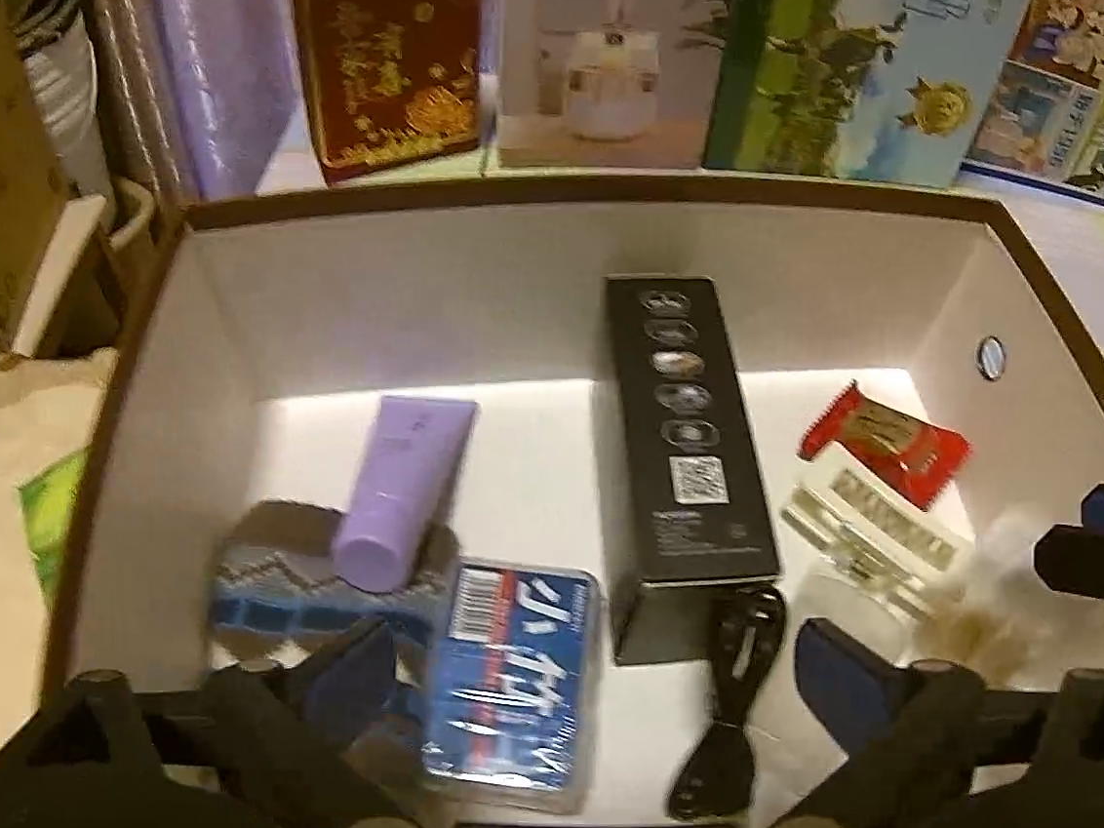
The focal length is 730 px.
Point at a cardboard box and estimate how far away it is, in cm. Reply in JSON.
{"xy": [683, 507], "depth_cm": 22.0}
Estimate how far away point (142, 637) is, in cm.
18.7
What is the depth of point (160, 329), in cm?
21.5
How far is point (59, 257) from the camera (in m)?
0.861
